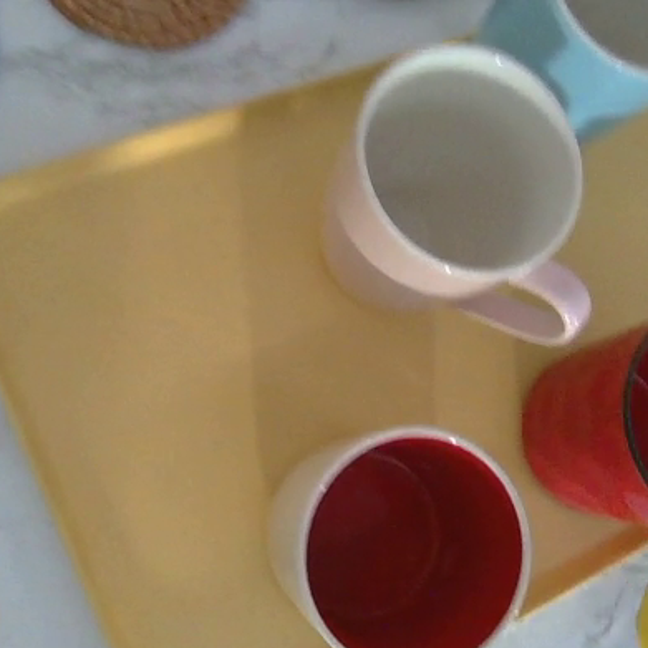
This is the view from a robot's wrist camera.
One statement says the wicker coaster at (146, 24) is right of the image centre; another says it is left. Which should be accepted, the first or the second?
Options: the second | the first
the second
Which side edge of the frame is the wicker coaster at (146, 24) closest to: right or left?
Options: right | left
left
